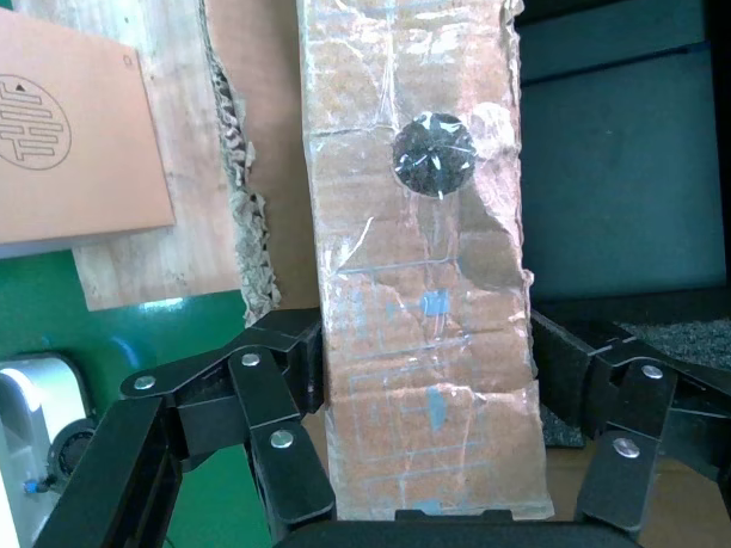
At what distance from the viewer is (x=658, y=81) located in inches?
14.34

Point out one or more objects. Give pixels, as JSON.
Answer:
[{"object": "box", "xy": [421, 262]}]

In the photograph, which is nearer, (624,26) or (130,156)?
(624,26)

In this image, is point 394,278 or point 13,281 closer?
point 394,278

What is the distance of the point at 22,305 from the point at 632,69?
1.850m

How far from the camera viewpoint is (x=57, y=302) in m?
1.612

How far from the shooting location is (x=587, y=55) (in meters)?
0.371

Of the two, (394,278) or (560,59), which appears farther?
(560,59)

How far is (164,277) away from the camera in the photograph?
1.290 m

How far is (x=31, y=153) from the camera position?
3.024 feet

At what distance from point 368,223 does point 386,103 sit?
2.9cm

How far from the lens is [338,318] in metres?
0.130

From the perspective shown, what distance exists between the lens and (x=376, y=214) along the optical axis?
0.128 meters

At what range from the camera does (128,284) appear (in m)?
1.354

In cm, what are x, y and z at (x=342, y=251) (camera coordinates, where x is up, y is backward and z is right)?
(0.6, -13.0, -0.6)

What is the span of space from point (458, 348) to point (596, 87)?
0.335 metres

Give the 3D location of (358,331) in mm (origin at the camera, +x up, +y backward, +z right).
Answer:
(-14, -130, -1)

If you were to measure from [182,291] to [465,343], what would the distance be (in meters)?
1.240
